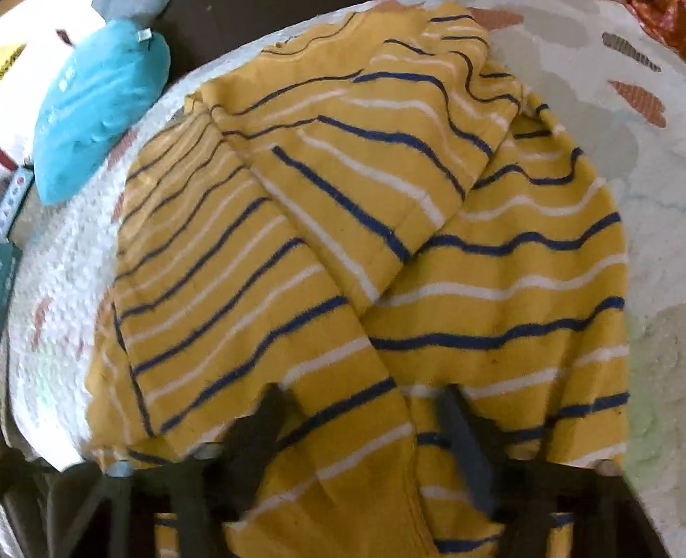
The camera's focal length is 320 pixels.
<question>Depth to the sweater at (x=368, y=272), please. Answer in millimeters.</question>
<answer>134 millimeters.</answer>
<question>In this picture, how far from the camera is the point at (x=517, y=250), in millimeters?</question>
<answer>119 millimeters.</answer>
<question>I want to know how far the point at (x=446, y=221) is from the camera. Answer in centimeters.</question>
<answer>13 centimeters.</answer>
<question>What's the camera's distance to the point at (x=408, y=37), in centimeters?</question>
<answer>19 centimeters.</answer>
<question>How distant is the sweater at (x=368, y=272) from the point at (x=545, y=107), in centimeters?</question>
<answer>15 centimeters.</answer>
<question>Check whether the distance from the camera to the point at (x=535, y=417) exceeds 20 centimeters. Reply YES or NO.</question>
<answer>NO.</answer>
